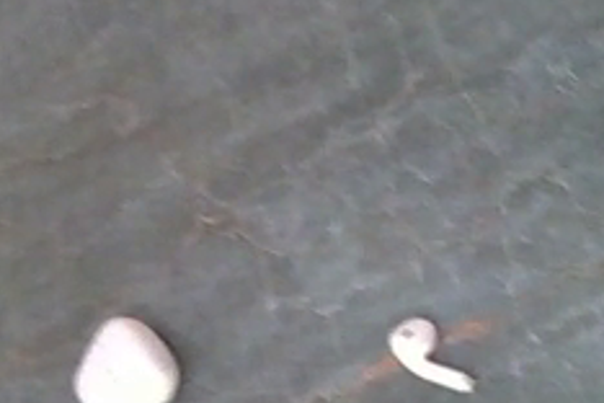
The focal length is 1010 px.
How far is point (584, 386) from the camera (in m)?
0.321
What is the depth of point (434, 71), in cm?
36.9
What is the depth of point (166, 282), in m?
0.434
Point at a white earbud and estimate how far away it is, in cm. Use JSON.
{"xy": [414, 339], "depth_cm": 35.3}
